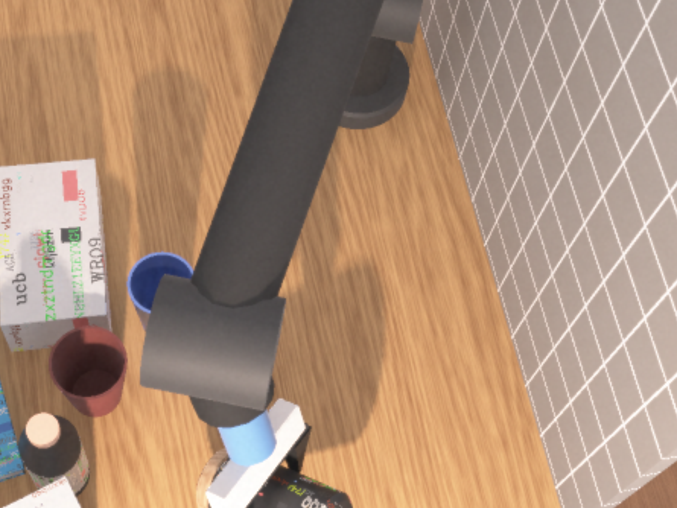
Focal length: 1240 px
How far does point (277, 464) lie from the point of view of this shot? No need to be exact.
Looks like 118 cm.
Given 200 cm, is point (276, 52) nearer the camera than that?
Yes.
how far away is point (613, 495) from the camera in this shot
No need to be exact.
Approximately 118 cm.
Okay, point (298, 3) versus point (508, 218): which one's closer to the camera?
It looks like point (298, 3) is nearer.
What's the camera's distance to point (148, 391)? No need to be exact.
Roughly 134 cm from the viewpoint.
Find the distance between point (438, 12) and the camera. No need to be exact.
It's about 148 cm away.
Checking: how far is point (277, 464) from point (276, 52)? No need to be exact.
They're about 39 cm apart.
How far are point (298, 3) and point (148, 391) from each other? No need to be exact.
Roughly 50 cm in a straight line.
